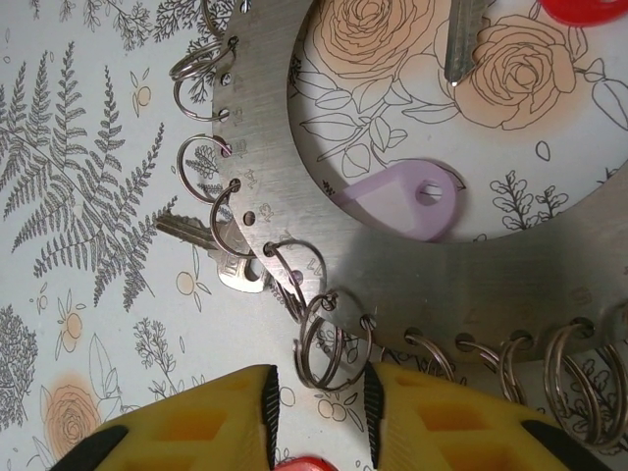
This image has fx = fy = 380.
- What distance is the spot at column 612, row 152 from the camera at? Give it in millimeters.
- roughly 80 mm
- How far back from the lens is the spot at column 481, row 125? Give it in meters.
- roughly 0.092 m
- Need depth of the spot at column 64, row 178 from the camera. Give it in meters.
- roughly 0.167 m
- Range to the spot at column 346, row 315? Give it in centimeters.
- roughly 10.4 cm
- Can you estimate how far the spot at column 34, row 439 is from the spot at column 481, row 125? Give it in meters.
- roughly 0.221 m
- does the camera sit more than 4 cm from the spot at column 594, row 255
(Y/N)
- Y
